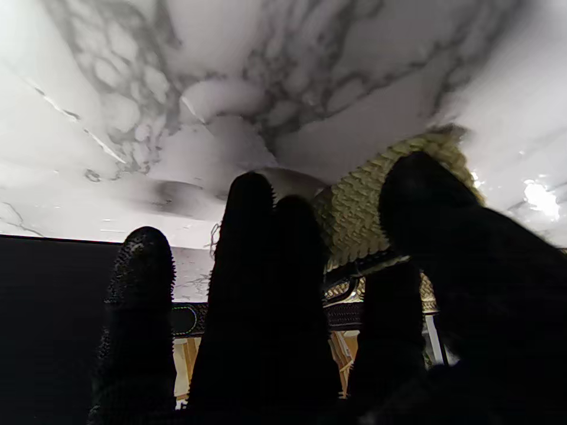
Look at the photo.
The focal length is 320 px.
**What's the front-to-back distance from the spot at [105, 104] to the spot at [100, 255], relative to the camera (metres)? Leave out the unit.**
0.080

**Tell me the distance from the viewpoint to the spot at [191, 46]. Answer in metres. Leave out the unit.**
0.070

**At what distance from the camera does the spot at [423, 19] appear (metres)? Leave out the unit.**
0.068

